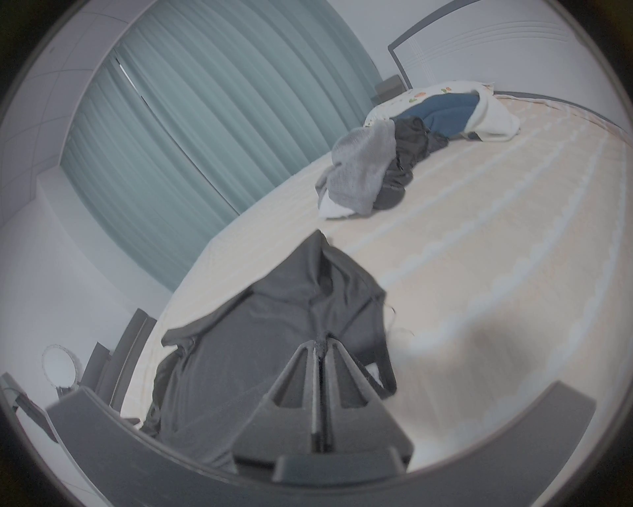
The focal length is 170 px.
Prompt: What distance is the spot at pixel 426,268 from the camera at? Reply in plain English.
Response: The z-distance from the camera to the spot at pixel 426,268 is 0.156 m.

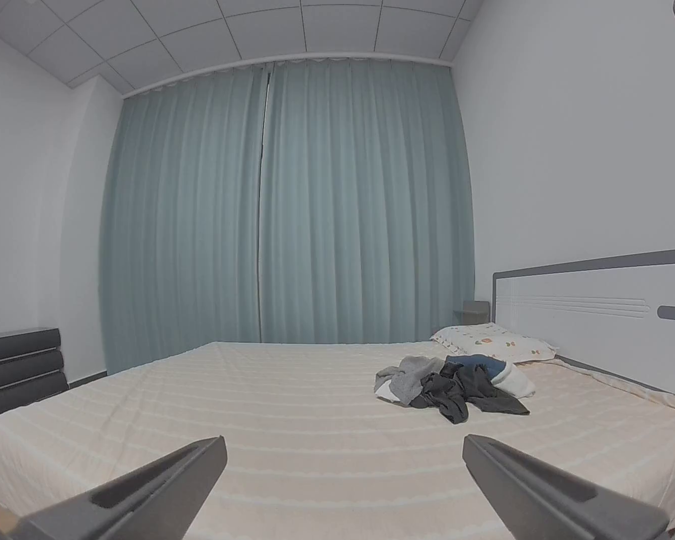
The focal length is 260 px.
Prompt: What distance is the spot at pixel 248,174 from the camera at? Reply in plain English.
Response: The z-distance from the camera to the spot at pixel 248,174 is 2.016 m.

